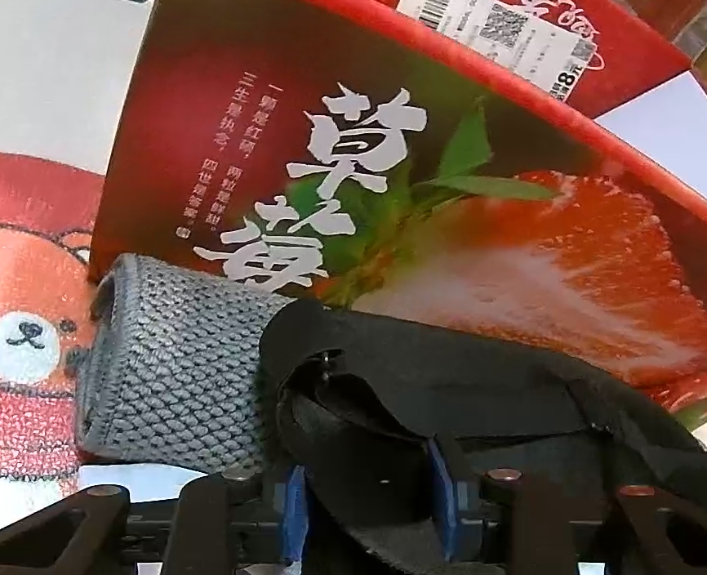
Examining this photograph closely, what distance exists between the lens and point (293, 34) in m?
0.131

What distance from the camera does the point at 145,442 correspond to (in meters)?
0.151

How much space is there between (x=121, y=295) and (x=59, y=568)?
101 millimetres

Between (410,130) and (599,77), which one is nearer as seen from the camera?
(410,130)

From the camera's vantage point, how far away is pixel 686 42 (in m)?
0.570

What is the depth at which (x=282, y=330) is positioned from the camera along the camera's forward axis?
0.544 ft

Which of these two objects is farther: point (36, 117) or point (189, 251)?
point (36, 117)

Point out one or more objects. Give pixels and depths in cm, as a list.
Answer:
- black soft eye mask [460,390]: 15.7 cm
- red strawberry box [460,209]: 17.1 cm
- grey knitted soft roll [175,372]: 15.5 cm

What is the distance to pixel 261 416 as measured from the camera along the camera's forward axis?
0.537ft

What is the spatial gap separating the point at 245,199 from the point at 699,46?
2.080 ft

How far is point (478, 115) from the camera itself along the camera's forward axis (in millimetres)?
147

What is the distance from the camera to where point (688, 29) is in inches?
21.94

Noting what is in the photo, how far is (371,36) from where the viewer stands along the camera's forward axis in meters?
0.132

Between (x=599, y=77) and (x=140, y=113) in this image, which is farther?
(x=599, y=77)

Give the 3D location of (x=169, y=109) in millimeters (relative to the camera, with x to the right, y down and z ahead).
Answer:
(-47, -46, 147)

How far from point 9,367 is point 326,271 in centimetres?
10.6

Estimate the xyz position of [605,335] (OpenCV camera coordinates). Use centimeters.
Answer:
(9.5, 1.8, 21.6)
